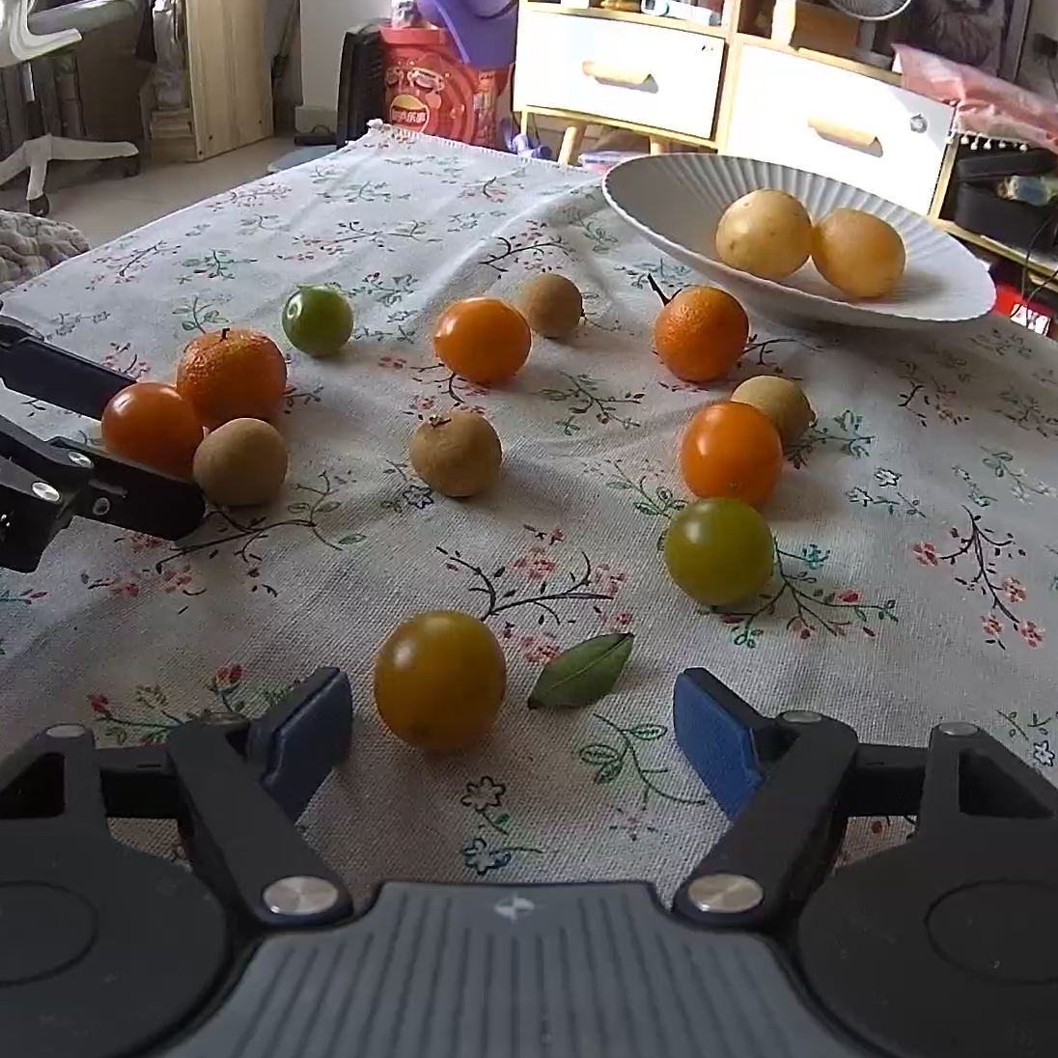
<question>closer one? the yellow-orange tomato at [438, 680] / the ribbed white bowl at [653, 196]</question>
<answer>The yellow-orange tomato</answer>
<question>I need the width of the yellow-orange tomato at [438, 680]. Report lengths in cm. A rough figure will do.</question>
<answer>~3 centimetres</answer>
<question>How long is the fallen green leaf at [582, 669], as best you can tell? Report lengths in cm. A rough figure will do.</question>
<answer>~3 centimetres</answer>
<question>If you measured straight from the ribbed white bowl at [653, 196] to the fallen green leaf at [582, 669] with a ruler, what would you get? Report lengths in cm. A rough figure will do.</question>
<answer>~28 centimetres</answer>
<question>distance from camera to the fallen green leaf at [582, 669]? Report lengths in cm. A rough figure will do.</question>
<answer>~17 centimetres</answer>
